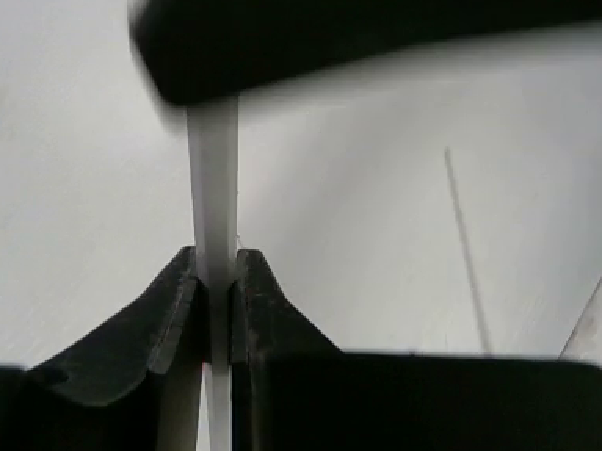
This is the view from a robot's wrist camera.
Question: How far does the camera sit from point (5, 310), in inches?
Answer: 13.2 in.

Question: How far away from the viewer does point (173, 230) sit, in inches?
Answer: 15.0 in.

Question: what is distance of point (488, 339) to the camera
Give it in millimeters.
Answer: 483 mm.

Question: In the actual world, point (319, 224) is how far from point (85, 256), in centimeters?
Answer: 15.9 cm.

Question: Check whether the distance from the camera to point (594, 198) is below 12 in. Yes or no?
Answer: No.

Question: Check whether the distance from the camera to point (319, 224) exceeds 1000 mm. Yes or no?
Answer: No.

